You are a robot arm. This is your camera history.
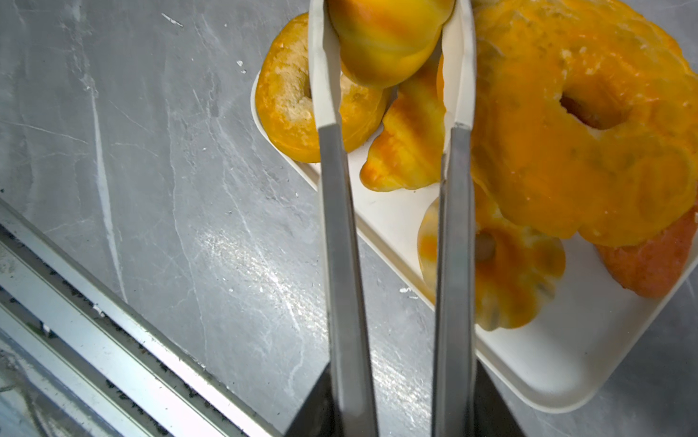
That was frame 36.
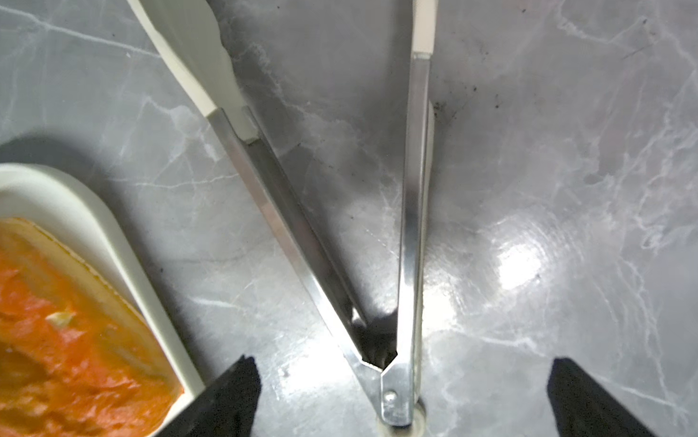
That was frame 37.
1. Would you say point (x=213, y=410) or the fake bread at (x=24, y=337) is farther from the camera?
fake bread at (x=24, y=337)
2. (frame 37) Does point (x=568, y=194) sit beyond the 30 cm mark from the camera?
nope
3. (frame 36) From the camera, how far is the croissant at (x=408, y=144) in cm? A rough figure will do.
19
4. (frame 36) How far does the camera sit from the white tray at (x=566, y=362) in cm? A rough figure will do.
21
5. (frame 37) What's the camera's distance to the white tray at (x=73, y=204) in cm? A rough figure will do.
15
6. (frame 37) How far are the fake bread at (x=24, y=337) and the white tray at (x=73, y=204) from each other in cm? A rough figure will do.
5
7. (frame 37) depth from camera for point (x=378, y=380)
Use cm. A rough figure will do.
14
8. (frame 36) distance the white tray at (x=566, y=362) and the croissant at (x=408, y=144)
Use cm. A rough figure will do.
18
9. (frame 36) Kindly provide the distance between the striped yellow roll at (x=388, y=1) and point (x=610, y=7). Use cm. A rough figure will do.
12
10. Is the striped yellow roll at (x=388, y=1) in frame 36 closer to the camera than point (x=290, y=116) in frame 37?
yep
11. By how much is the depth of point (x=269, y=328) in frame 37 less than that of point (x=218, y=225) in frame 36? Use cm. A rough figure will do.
9
